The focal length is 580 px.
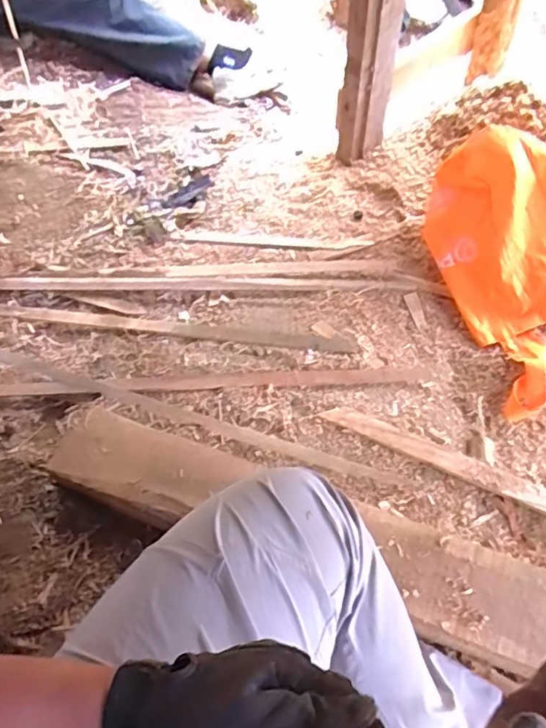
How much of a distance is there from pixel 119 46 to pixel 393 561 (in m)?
1.447

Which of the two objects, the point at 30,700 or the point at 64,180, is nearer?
the point at 30,700

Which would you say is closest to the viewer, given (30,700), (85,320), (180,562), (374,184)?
(30,700)

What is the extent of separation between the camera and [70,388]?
93.9 cm

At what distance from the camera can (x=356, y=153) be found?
49.41 inches

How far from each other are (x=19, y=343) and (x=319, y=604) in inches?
28.87

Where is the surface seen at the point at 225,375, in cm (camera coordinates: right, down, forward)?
(-7.7, 2.1, 94.2)

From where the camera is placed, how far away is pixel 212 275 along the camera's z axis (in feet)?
3.576

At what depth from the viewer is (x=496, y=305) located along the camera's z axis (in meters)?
0.979

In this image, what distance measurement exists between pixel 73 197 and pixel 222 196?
1.002 ft

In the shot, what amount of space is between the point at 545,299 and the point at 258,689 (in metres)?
0.856

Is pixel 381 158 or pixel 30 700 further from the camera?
pixel 381 158

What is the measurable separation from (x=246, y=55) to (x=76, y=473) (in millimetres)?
1230

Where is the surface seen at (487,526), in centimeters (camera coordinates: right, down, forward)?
(29.9, 22.7, 77.9)

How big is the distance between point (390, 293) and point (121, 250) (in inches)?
20.33

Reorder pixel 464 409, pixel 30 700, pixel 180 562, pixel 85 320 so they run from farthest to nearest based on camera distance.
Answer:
pixel 85 320
pixel 464 409
pixel 180 562
pixel 30 700

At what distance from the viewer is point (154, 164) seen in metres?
1.308

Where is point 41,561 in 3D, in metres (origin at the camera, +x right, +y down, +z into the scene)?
(-0.311, 0.265, 0.769)

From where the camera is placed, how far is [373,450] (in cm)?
85.4

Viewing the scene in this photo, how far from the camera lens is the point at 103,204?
1.225 m

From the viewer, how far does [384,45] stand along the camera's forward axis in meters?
1.107

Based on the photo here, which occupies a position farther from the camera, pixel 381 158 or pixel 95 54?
pixel 95 54

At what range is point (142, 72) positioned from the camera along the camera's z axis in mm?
1573
